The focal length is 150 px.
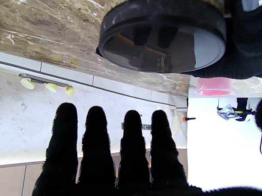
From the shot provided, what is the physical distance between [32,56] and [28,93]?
183 millimetres

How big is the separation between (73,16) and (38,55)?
274 millimetres

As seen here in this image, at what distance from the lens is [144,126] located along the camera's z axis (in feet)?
3.106

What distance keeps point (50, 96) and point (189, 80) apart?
55.1 cm

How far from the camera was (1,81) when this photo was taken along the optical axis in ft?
1.684

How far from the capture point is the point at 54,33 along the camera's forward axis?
286mm

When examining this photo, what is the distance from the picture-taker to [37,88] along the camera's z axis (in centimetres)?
58.3

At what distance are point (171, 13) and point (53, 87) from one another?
64.4 centimetres

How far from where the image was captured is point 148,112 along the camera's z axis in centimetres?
97.2

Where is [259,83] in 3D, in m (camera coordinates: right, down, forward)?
(0.396, -0.047, 0.446)

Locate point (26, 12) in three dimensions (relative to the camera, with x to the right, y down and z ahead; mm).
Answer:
(-158, -130, 226)

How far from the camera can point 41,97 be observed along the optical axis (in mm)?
588

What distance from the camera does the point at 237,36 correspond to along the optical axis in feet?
0.316

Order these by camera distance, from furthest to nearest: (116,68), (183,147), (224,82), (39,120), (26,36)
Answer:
(183,147) → (39,120) → (116,68) → (26,36) → (224,82)

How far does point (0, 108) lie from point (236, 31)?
2.152ft

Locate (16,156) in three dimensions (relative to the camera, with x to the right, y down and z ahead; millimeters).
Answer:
(-390, 201, 515)

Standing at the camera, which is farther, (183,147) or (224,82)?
(183,147)

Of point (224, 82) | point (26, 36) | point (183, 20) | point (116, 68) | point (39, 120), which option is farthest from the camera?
point (39, 120)

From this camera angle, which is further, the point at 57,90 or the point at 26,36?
the point at 57,90

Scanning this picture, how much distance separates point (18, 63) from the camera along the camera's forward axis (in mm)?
532

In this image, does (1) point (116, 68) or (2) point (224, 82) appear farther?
(1) point (116, 68)

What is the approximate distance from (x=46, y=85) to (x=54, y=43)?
1.060 ft

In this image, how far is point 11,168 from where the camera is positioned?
498 mm
